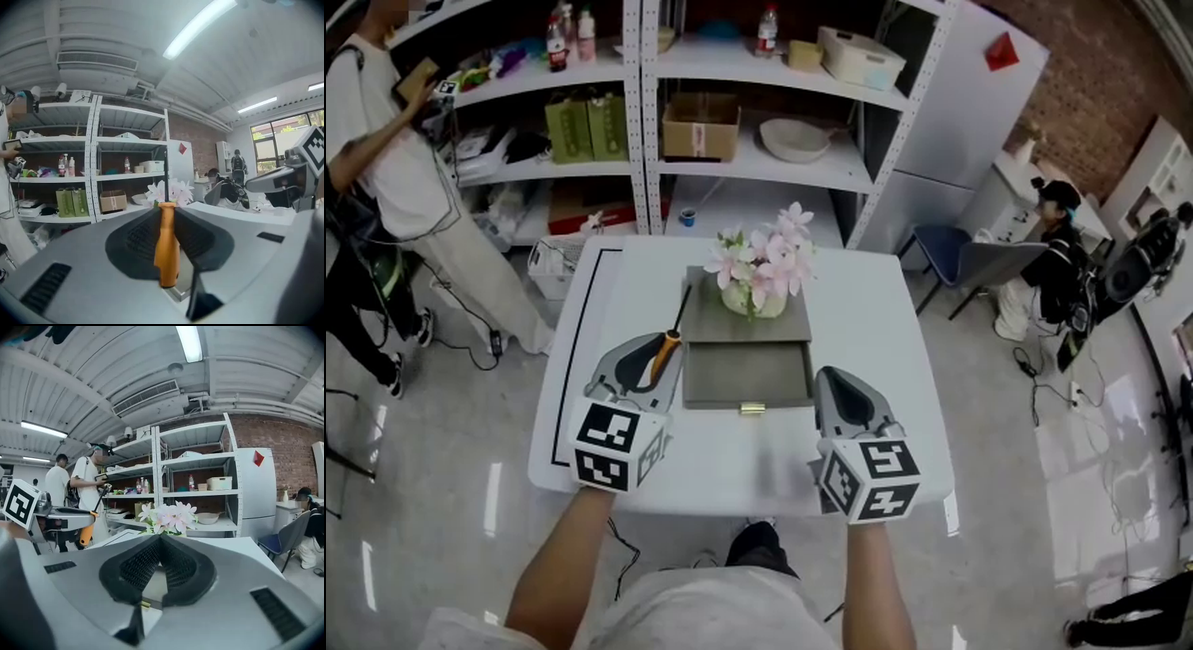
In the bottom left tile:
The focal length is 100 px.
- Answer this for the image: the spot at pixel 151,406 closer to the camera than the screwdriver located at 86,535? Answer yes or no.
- no
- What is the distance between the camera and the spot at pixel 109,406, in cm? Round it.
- 143 cm
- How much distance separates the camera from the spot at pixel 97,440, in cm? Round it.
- 273 cm
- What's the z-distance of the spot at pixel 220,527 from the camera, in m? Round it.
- 0.95 m
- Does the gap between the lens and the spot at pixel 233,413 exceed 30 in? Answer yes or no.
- yes
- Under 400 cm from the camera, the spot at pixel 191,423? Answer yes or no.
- yes
